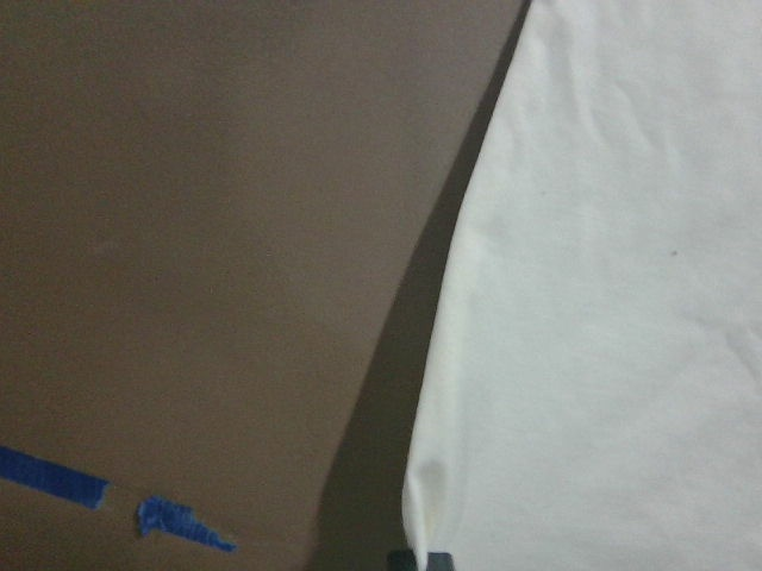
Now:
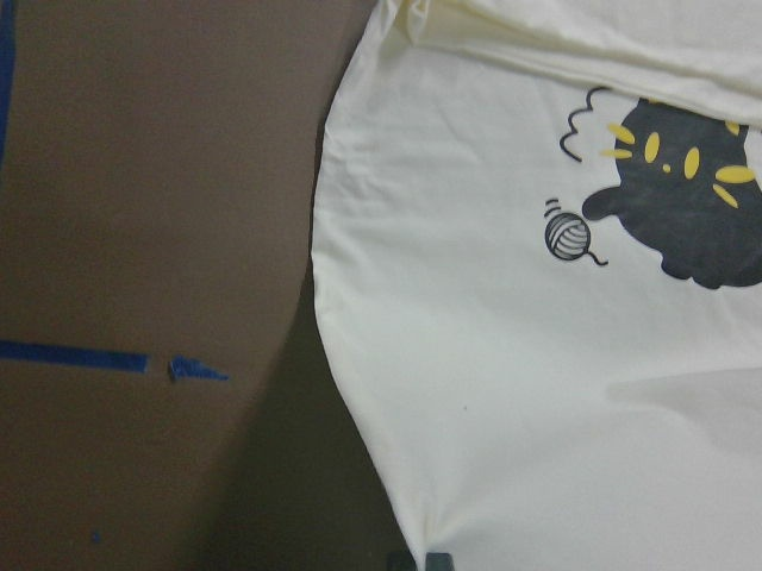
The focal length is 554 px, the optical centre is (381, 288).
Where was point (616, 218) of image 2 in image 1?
out of view
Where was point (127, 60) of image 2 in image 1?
[167, 108]
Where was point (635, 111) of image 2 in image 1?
out of view
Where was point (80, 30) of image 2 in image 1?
[106, 53]
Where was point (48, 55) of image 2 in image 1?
[50, 84]
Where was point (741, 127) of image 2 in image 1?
out of view
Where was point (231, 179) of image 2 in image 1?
[289, 320]
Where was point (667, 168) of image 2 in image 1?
out of view
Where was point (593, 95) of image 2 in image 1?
out of view
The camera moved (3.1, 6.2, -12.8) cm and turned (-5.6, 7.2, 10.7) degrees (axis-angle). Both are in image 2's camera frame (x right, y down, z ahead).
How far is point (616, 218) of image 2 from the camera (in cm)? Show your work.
Match in image 1: out of view, so can't triangulate
Estimated depth ≈ 33.8 cm
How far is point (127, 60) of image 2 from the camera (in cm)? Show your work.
Match in image 1: (167, 108)
Lens distortion: small
Corrected for the turn = (167, 108) rotated by (5.6, -7.2, -10.7) degrees = (34, 87)
Shift in x = 34 - 127 = -93 px
Pixels from centre = 34 - 381 = -347 px
Depth = (focal length · move right - pixels from centre · move ahead) / shift = (554 · 3.1 - (-347) · (-12.8)) / (-93) = (1717.4 - 4441.6) / (-93) = -2724.2 / (-93) = 29.3 cm
